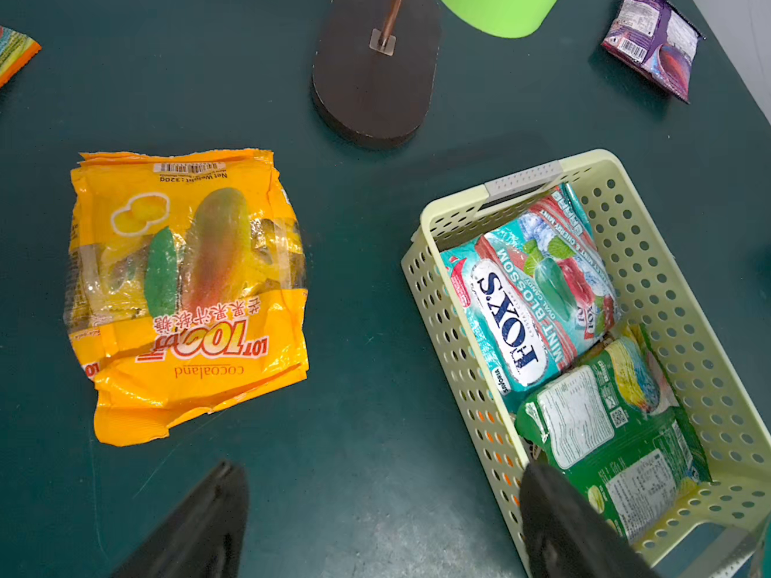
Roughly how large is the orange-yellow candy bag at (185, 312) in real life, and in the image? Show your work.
Real size ≈ 16.2 cm
Endpoints: (181, 156), (188, 419)
Size in the image = sqrt((188 - 181)^2 + (419 - 156)^2) = 263 px
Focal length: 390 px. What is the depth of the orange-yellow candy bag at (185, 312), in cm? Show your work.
Depth = focal length * real size / size in the image = 390 * 16.2 / 263 = 24.0 cm
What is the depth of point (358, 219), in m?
0.354
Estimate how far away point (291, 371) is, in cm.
25.3
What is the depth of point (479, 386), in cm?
27.8
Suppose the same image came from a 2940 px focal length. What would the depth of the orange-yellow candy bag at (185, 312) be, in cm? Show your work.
Depth = focal length * real size / size in the image = 2940 * 16.2 / 263 = 181.1 cm
